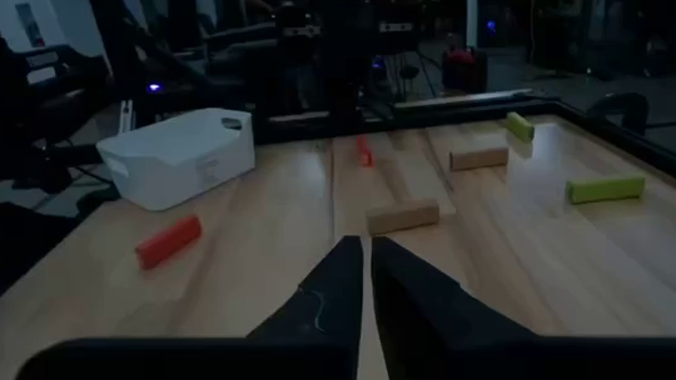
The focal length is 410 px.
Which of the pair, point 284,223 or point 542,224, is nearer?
point 542,224

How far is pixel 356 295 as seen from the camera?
2.97 inches

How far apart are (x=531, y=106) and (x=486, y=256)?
0.440m

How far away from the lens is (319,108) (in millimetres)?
774

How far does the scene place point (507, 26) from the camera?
446.6cm

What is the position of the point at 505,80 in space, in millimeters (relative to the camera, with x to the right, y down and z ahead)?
(1584, -1041, 3881)

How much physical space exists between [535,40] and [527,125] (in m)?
4.261

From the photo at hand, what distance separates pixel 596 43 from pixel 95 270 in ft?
14.860

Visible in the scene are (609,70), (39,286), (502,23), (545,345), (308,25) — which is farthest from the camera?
(502,23)

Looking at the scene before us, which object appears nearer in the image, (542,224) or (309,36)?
(542,224)

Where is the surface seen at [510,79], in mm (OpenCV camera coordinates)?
(1643, -1060, 3908)

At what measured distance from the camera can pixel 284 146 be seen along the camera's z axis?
0.718 m

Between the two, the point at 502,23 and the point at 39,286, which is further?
the point at 502,23

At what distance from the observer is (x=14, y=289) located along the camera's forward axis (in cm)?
40.4

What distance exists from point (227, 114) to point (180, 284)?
1.141 feet

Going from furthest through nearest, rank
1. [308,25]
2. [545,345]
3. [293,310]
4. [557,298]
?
[308,25]
[557,298]
[293,310]
[545,345]

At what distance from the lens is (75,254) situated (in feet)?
1.492

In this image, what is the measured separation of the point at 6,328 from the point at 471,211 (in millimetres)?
457

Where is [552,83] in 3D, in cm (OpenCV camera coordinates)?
(189.9, -94.9, 362.1)

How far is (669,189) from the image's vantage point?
0.441 m

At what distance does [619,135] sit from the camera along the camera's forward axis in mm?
552

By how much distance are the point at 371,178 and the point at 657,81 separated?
385.2 cm

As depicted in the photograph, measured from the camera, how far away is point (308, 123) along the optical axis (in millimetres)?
746
